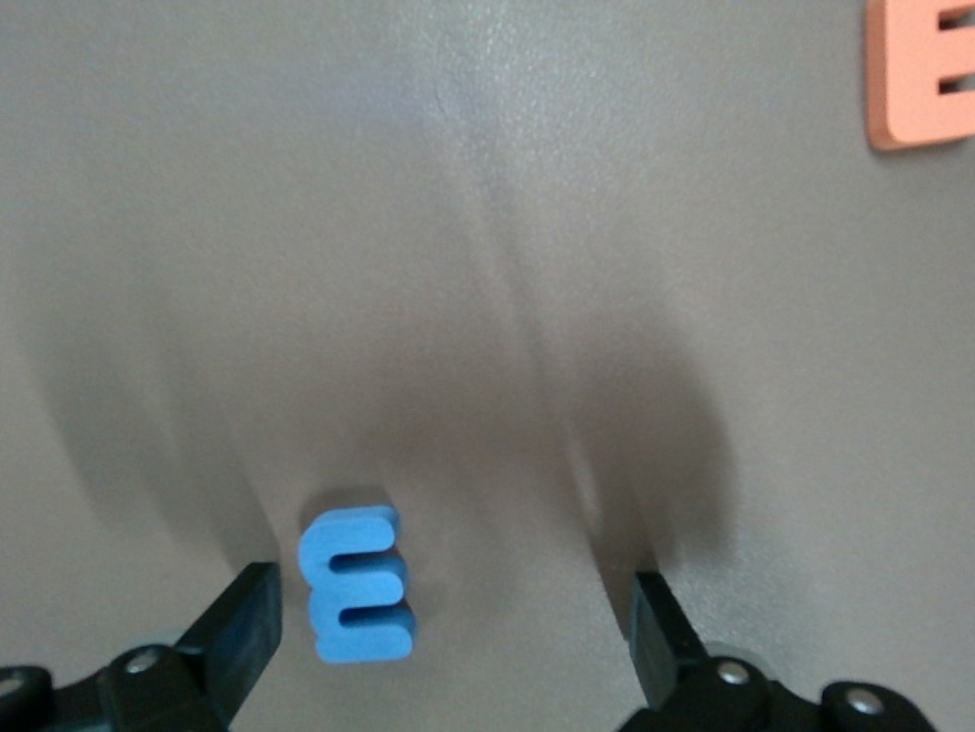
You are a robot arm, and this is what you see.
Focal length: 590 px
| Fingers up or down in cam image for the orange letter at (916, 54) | up |
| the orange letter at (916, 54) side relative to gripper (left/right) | right |
